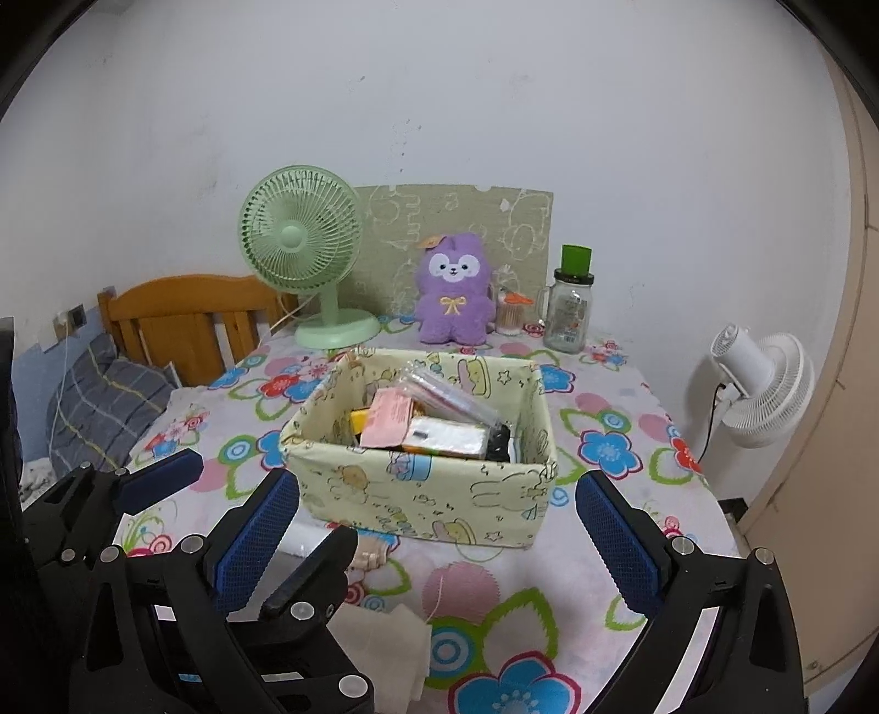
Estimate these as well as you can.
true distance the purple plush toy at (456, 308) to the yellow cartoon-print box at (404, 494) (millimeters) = 405
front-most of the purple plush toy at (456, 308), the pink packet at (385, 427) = pink packet
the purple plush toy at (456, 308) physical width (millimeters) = 125
